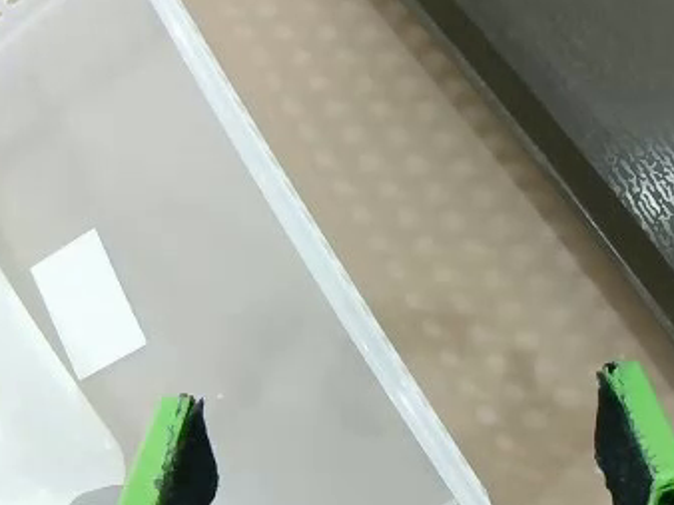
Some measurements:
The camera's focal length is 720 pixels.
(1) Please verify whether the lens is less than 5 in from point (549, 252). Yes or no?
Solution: no
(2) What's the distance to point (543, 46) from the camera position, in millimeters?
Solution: 243 mm
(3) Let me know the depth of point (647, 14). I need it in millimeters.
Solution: 235 mm
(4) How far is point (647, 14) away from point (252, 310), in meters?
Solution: 0.181 m
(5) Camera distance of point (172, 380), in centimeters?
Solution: 26.9 cm
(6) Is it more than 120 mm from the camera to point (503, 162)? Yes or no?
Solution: yes
